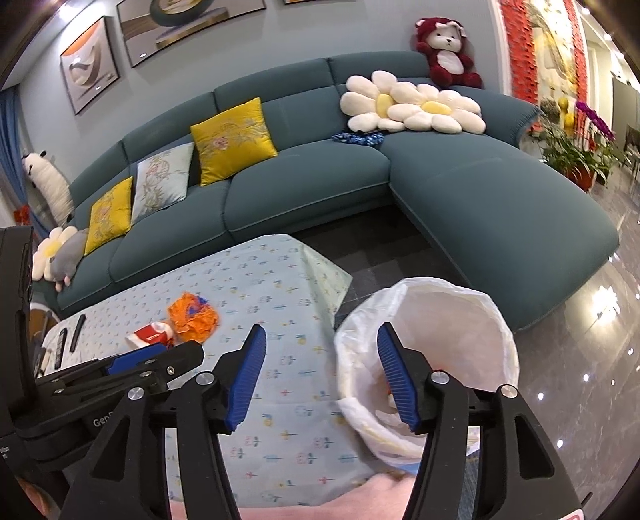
(1) What's the distance to the white-lined bin near (x=492, y=320) from the camera position? In cm, please.
Solution: approximately 29.5 centimeters
(2) Report the depth value at the point at (x=149, y=153). In cm, please.
Solution: approximately 116.8 centimeters
(3) Nearer to camera: the point at (x=326, y=140), or the point at (x=518, y=313)?
Solution: the point at (x=518, y=313)
(4) hey which is further back, the point at (x=224, y=305) or the point at (x=248, y=435)
Solution: the point at (x=224, y=305)
(5) How far does the camera sit from the point at (x=243, y=135)? In cm, please.
Solution: approximately 107.0 centimeters
(6) how far away is the point at (x=248, y=435) from the white-lined bin near (x=492, y=320)
In cm, please.
Solution: approximately 38.3 centimeters
